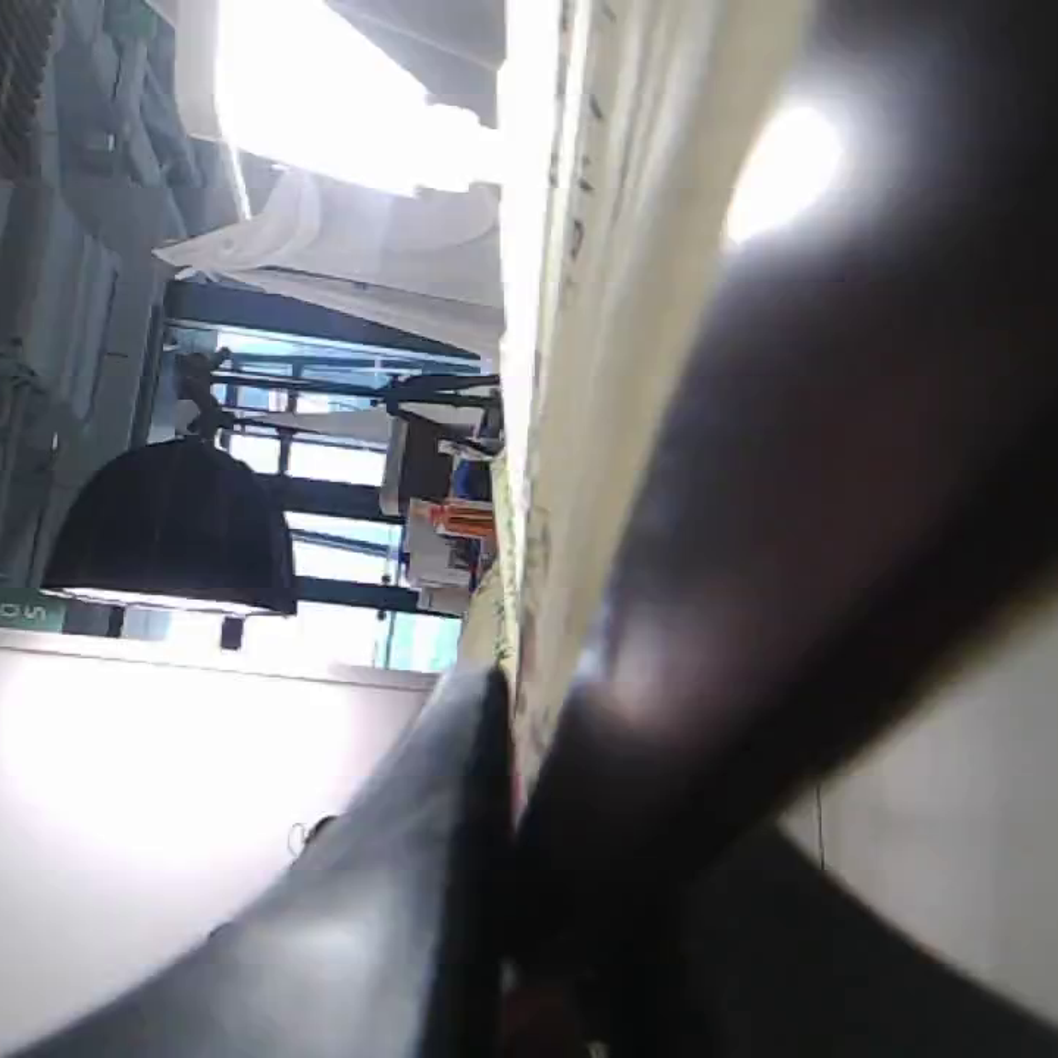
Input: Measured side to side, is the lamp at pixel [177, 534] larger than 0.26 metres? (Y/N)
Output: Y
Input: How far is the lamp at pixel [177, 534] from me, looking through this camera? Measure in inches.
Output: 138.2 inches
